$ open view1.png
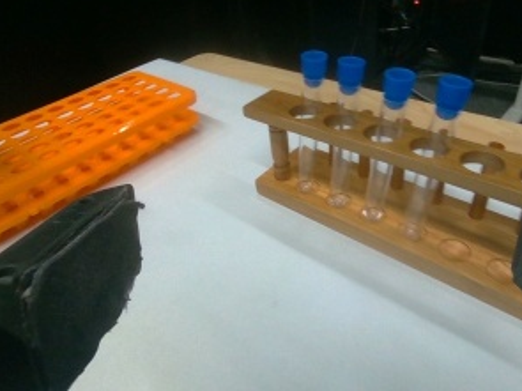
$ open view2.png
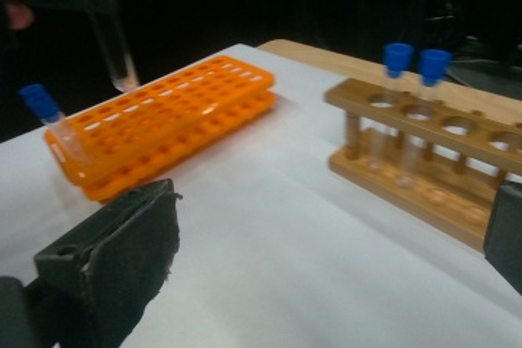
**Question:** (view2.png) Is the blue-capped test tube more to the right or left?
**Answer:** Left

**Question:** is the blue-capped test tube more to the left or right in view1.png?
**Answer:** Right

